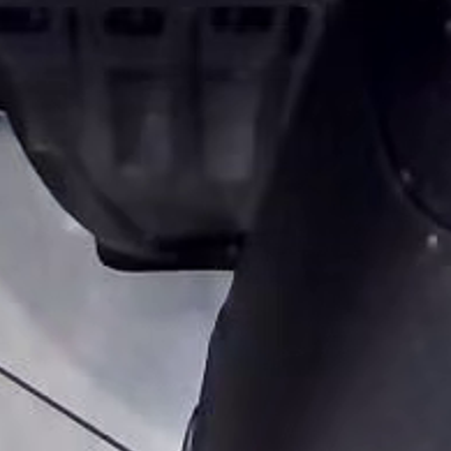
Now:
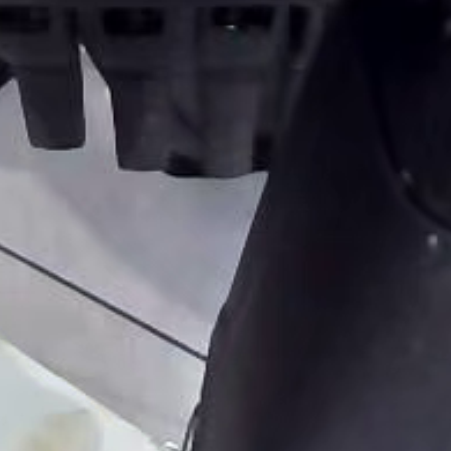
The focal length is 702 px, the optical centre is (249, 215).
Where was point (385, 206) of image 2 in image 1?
on the gripper
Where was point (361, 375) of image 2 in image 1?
on the gripper
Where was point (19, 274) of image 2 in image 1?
out of view
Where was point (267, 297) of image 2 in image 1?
on the gripper
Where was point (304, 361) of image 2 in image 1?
on the gripper
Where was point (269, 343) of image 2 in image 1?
on the gripper
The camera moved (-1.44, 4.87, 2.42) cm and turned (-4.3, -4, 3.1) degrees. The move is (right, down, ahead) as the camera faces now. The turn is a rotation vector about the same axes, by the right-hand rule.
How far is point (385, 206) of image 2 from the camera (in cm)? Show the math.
Same point in image 1: it moves with the camera, so can't triangulate
Estimated depth: about 4.8 cm
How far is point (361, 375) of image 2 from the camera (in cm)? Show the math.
Same point in image 1: it moves with the camera, so can't triangulate
Estimated depth: about 5.5 cm
